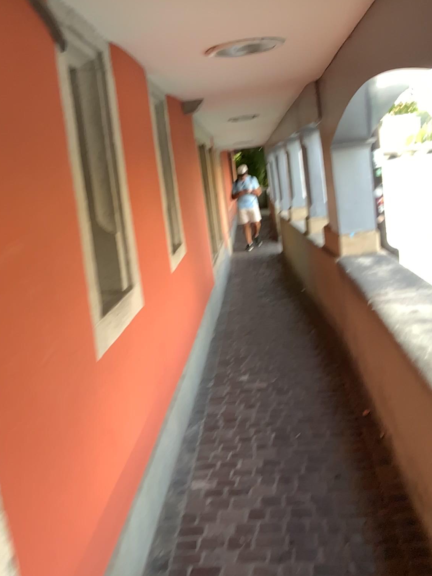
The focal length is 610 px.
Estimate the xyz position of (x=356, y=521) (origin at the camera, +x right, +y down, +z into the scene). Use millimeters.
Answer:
(565, 937, 2418)

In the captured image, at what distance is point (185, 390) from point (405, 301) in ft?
4.90

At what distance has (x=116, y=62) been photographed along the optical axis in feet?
9.20

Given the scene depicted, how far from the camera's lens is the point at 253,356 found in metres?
4.82

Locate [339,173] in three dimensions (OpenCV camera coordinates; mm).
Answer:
(995, -922, 4986)

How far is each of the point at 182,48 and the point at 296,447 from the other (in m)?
2.04

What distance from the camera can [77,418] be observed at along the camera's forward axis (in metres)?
1.79

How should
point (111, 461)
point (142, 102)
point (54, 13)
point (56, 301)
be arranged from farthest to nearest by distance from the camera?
point (142, 102) → point (111, 461) → point (54, 13) → point (56, 301)

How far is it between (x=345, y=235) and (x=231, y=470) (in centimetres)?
257

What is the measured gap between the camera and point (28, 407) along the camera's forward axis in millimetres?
1460

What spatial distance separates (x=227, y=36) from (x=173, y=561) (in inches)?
85.8

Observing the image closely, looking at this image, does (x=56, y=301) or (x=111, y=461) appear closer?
(x=56, y=301)

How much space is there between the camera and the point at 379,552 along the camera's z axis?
2199 millimetres

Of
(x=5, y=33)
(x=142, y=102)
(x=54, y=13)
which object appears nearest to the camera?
(x=5, y=33)

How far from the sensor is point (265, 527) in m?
2.45

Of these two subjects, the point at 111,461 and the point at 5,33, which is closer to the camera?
the point at 5,33

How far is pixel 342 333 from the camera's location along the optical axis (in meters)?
4.39

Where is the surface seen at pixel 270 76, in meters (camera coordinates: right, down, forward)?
(0.35, -1.33, 3.92)

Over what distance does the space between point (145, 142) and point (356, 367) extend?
188cm

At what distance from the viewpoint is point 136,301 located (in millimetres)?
2791

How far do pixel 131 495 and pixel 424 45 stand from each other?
5.94ft

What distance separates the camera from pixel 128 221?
278 centimetres
